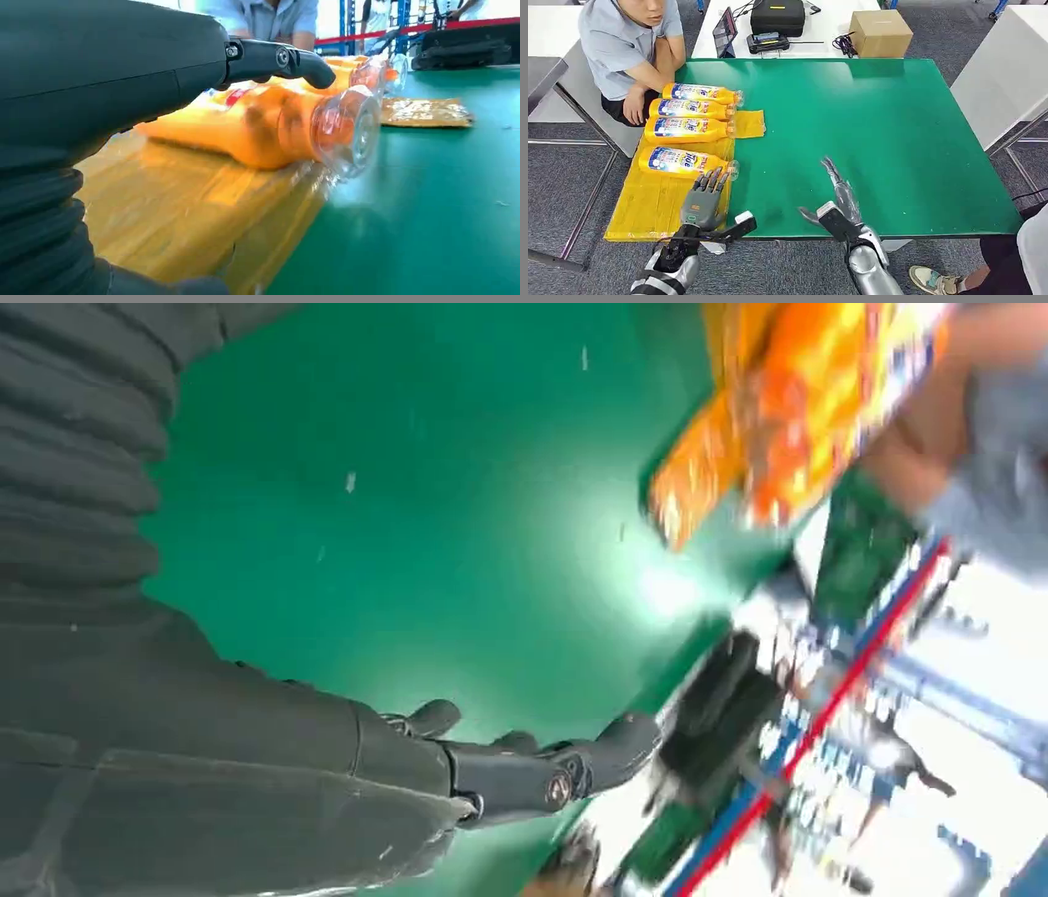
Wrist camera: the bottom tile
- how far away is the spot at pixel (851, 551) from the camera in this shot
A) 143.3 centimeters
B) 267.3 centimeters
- B) 267.3 centimeters
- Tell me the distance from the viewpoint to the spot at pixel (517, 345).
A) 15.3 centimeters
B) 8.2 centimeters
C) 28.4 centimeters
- C) 28.4 centimeters
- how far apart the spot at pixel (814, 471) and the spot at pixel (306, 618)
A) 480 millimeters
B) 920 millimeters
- A) 480 millimeters
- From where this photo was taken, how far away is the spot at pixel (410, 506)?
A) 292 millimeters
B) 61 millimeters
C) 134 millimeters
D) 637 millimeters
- A) 292 millimeters
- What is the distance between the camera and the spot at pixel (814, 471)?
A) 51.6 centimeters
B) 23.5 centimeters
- A) 51.6 centimeters
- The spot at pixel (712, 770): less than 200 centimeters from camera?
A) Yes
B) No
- A) Yes
